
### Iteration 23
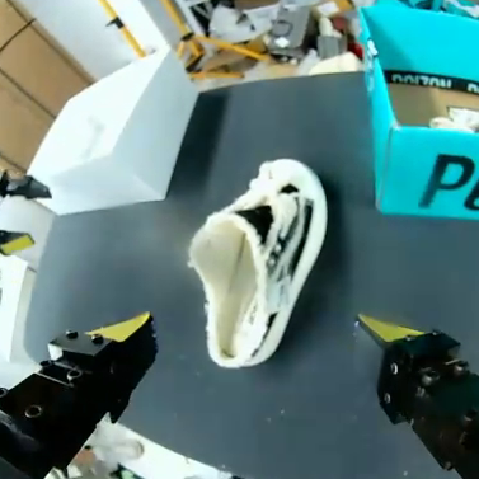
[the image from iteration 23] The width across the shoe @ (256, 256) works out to 135 mm.

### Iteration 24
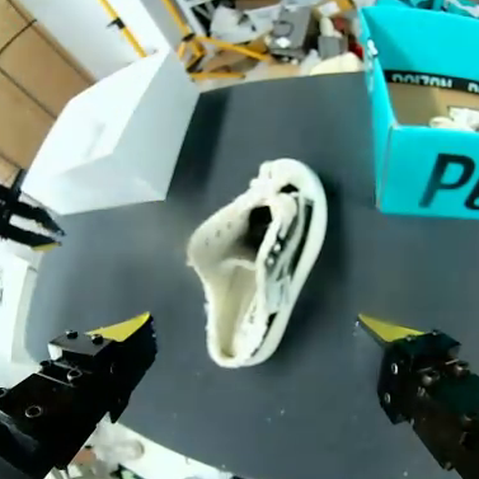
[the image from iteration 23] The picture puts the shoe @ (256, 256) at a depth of 233 mm.
